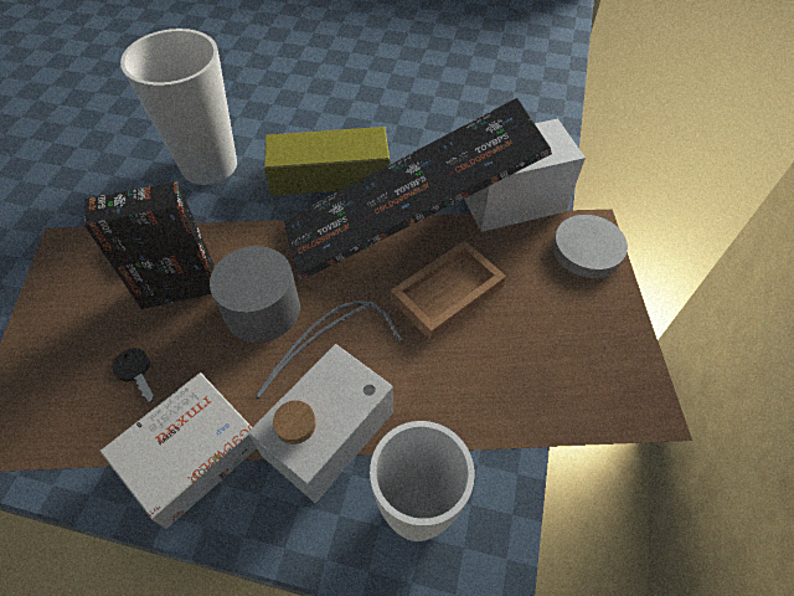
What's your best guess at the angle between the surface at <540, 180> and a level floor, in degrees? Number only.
90
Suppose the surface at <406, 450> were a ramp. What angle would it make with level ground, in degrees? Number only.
85
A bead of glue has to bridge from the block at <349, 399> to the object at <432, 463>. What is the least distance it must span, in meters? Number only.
0.028
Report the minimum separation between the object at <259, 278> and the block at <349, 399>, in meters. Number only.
0.054
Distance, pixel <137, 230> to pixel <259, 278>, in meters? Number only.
0.085
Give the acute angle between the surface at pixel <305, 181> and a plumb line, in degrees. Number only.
0
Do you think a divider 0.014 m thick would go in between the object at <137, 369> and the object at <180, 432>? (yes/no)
yes
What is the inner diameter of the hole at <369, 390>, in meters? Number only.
0.008
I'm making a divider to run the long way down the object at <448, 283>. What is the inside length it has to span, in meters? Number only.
0.065
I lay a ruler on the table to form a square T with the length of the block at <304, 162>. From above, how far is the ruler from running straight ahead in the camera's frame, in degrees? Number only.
6
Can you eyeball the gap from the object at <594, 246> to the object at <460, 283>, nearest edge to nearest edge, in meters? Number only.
0.054
